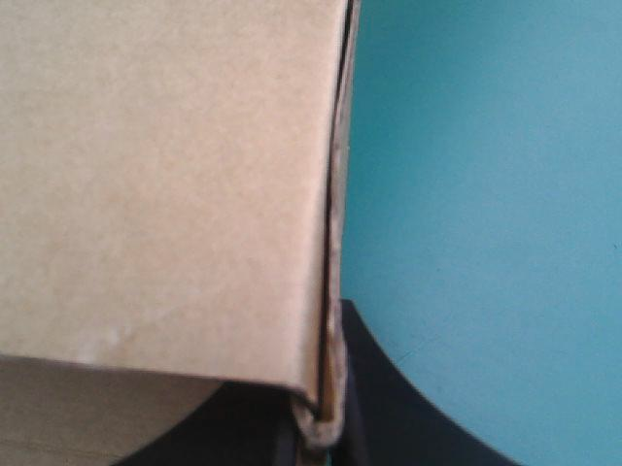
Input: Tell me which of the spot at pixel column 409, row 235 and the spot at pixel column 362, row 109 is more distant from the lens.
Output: the spot at pixel column 362, row 109
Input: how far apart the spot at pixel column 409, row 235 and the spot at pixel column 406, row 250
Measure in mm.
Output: roughly 10 millimeters
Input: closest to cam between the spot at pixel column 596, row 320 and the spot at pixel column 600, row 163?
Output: the spot at pixel column 596, row 320
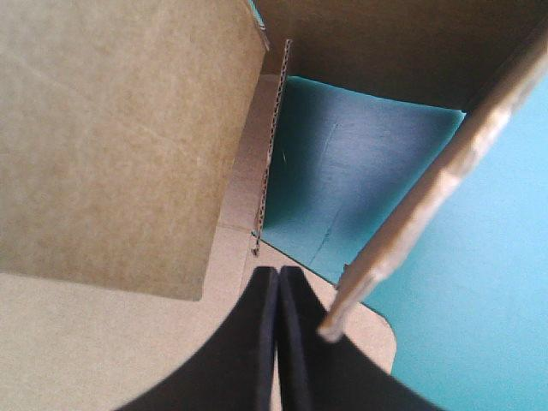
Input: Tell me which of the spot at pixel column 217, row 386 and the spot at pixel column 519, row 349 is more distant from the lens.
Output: the spot at pixel column 519, row 349
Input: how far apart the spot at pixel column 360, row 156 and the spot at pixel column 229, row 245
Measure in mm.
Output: roughly 98 millimeters
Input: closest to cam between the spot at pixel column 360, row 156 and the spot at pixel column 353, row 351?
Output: the spot at pixel column 353, row 351
